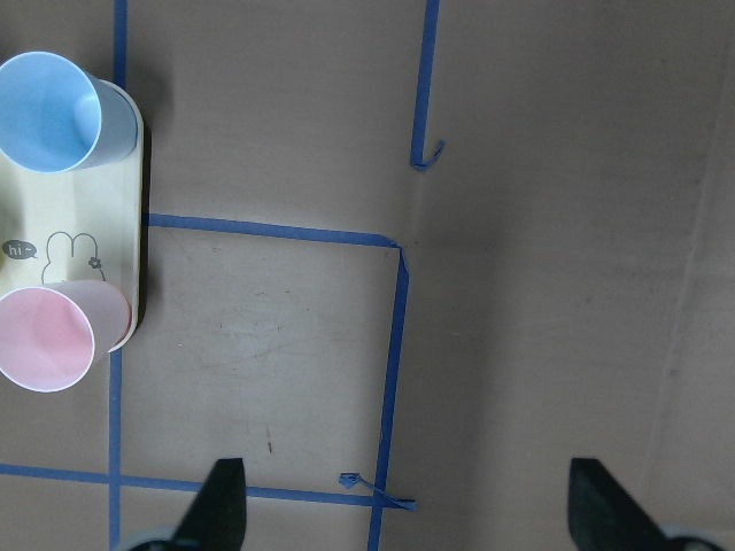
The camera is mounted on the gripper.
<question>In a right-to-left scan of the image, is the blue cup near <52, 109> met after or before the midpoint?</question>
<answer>after</answer>
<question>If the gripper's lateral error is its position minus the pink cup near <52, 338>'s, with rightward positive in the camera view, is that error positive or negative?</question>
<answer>positive</answer>
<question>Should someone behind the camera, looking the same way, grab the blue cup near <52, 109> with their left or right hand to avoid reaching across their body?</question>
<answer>left</answer>
